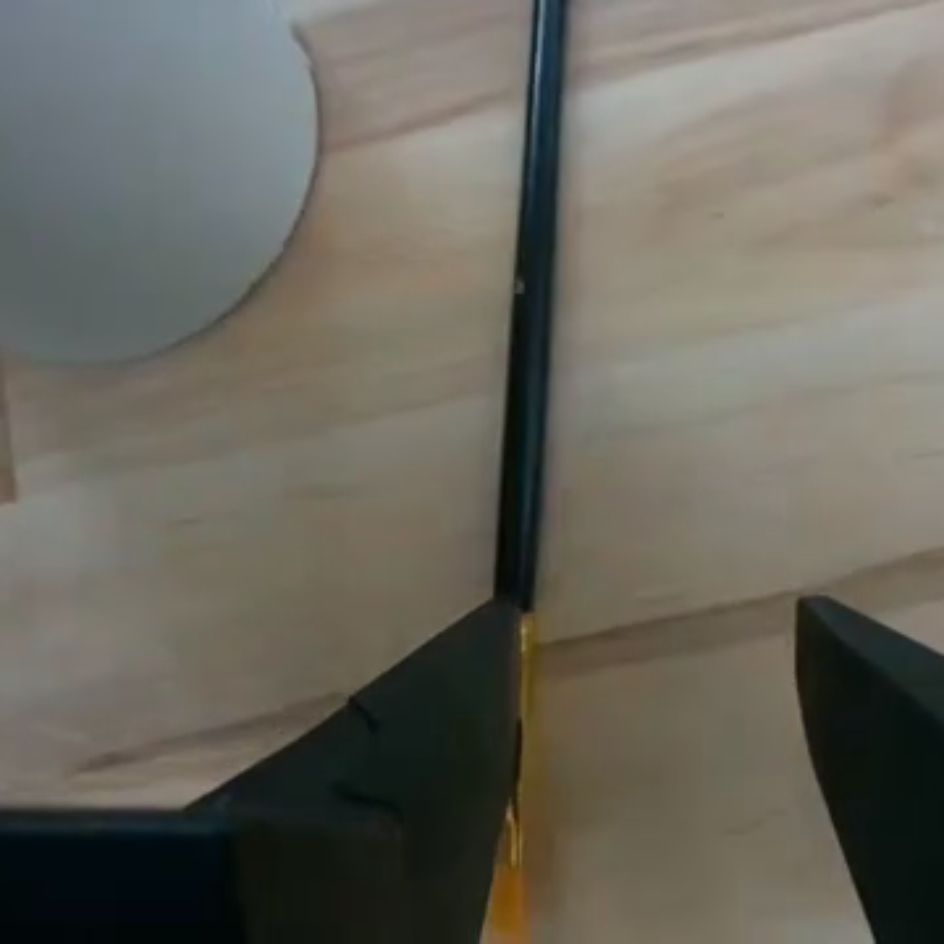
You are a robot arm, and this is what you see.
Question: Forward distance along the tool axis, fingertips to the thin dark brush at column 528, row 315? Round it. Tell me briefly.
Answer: 4 cm along the approach axis.

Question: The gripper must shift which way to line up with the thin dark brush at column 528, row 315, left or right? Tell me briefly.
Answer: Left for the thin dark brush at column 528, row 315.

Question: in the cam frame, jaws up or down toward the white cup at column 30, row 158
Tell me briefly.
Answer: That's a move up.

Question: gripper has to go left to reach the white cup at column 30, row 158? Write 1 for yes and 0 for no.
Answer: 1

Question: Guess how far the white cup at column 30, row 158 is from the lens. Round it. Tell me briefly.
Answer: Around 10 cm.

